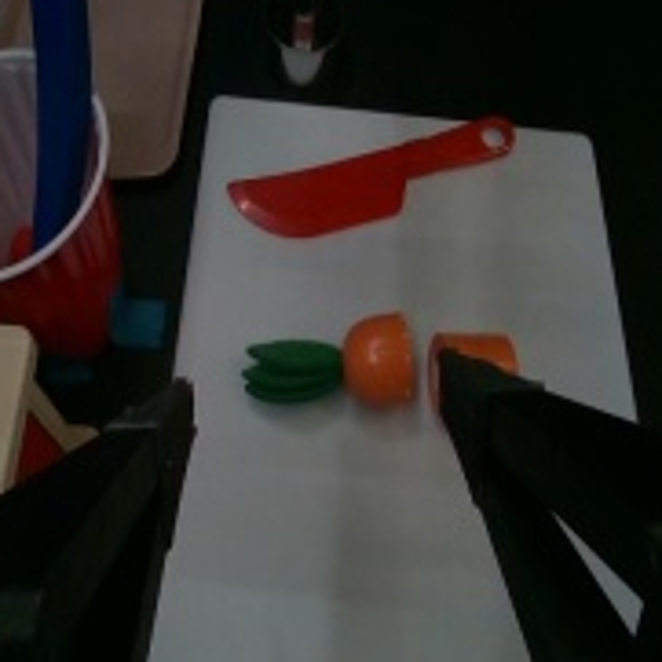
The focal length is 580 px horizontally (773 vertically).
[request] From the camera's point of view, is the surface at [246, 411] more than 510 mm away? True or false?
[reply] False.
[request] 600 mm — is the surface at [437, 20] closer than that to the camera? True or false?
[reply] True.
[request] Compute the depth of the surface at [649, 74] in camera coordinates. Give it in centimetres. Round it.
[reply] 41 cm.
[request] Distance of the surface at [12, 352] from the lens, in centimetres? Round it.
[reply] 21 cm.
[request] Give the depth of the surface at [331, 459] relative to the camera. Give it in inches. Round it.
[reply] 12 in.
